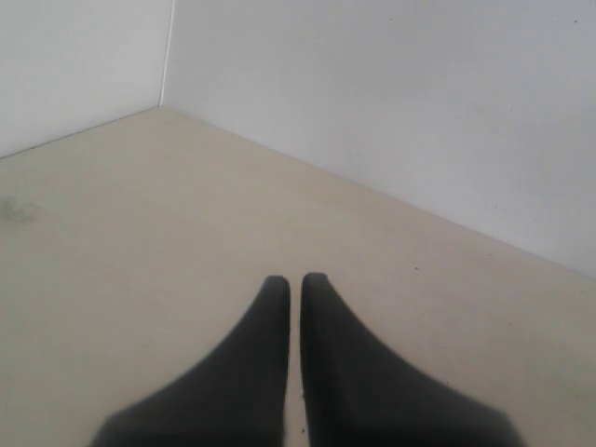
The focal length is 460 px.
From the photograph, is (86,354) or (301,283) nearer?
(301,283)

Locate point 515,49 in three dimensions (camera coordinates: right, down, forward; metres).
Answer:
(0.260, -0.182, 0.549)

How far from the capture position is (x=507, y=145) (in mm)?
593

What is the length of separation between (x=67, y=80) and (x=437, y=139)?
1.555 feet

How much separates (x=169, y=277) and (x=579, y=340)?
0.430 m

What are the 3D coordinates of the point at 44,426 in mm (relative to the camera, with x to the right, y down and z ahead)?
(-145, 128, 266)

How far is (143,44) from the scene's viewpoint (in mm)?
655

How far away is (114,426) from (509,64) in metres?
0.607

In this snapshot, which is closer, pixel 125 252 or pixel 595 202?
pixel 125 252

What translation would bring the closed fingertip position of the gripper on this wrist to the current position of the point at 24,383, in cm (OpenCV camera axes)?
(-16.9, 7.9, 16.5)

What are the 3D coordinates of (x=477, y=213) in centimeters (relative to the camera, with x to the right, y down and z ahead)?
(25.2, 1.5, 64.2)

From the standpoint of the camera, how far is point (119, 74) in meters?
0.637

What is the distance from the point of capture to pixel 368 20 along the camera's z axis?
0.595m

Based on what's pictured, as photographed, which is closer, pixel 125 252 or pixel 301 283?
pixel 301 283

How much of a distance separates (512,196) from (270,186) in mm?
323

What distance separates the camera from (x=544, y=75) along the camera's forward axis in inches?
21.64

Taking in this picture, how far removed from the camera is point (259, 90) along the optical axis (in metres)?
0.685

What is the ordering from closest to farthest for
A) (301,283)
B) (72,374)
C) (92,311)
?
(301,283)
(72,374)
(92,311)

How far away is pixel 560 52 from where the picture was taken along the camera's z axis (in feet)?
1.756

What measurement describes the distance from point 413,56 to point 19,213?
47.9 cm

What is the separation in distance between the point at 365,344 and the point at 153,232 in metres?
0.400

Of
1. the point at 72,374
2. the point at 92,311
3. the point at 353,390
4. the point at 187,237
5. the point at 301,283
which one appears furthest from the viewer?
the point at 187,237

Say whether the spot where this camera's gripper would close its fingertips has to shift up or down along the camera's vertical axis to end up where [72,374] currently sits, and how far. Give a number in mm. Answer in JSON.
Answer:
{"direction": "down", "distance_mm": 79}

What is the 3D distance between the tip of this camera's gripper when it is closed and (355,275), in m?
0.369

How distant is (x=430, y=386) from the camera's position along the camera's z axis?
0.067 m

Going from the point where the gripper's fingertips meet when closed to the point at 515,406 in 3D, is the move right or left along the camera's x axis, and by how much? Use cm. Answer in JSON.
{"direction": "right", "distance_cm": 17.8}

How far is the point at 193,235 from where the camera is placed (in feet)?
1.524
